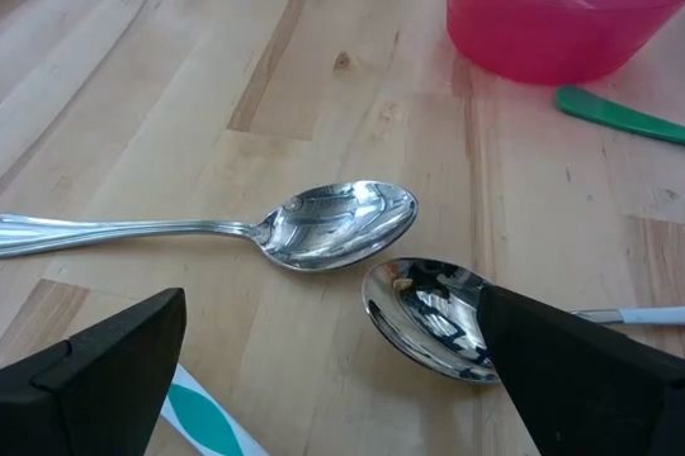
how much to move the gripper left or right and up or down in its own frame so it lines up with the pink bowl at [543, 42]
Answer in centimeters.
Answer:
10.9 centimeters right, then 7.4 centimeters up
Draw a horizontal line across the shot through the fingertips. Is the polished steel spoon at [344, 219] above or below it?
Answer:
Above
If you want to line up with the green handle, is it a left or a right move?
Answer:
Right
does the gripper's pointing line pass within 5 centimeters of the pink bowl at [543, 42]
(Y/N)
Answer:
N
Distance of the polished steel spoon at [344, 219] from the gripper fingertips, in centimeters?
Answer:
4.9 centimeters
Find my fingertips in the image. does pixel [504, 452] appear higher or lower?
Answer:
Lower
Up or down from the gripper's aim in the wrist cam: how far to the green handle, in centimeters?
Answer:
4.6 centimeters up
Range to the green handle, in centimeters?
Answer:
20.6 centimeters
